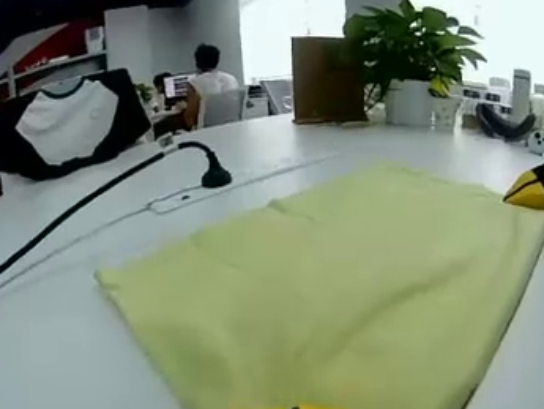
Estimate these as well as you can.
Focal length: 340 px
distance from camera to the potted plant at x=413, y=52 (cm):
74
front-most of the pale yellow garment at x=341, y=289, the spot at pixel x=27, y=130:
pale yellow garment at x=341, y=289
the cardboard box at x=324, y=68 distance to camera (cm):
86
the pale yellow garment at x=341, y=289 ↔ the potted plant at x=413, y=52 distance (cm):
79
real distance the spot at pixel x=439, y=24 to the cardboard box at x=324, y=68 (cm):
34
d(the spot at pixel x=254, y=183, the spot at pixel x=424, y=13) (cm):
70
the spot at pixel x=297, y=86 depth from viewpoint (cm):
88
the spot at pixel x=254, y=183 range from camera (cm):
40
